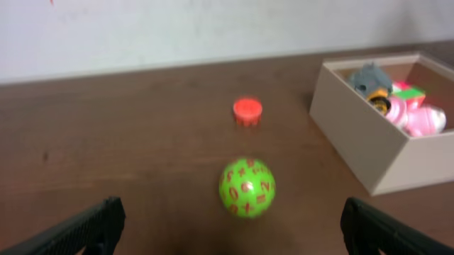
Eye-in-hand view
### Along the approach axis only, how far from the fingertips to the green ball?
A: 809 millimeters B: 429 millimeters C: 121 millimeters D: 228 millimeters
C

### Could you work out how far sideways the hand needs to shift to line up with the green ball?
Right 19 millimeters

